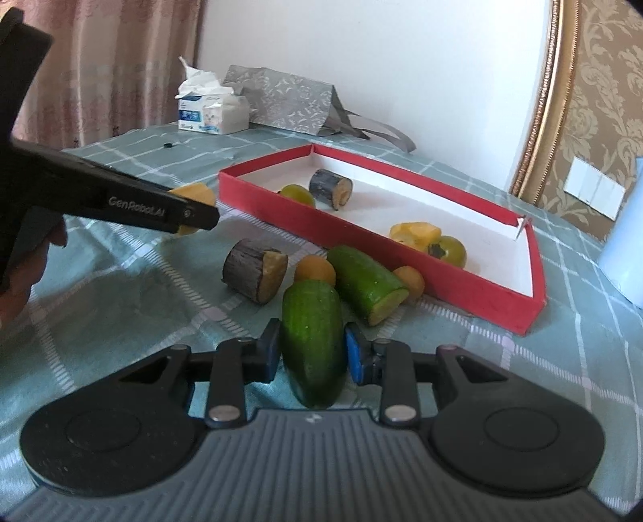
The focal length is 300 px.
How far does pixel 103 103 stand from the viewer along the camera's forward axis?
779mm

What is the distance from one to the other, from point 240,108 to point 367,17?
0.50 m

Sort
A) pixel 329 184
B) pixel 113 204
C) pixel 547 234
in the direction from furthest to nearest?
pixel 547 234 > pixel 329 184 > pixel 113 204

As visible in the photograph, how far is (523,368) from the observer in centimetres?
16.5

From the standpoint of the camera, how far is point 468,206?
34.0cm

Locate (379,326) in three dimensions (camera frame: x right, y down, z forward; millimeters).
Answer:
(44, 47, 190)

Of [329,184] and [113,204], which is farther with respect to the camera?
[329,184]

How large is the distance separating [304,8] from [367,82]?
0.35m

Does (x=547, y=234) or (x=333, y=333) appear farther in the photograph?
(x=547, y=234)

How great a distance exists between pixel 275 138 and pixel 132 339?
1.630 feet

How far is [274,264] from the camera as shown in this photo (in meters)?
0.18

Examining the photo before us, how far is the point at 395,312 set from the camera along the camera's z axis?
203mm

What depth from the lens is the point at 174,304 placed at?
0.18 meters

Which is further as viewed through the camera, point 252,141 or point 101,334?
point 252,141

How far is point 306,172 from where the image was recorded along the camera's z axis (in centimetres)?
40.0

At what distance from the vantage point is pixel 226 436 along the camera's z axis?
49 mm

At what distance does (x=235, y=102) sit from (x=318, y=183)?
372 mm

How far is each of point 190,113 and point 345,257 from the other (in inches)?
20.86

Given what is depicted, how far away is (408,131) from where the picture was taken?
76.2 centimetres

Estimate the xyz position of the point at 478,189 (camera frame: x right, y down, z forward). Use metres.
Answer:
(0.318, -0.125, 0.500)

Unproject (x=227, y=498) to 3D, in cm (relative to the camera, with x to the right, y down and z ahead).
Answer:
(-1.3, 3.8, 3.4)

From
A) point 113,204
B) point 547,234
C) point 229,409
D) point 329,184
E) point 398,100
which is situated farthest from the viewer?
point 398,100

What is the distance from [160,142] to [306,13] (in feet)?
2.24
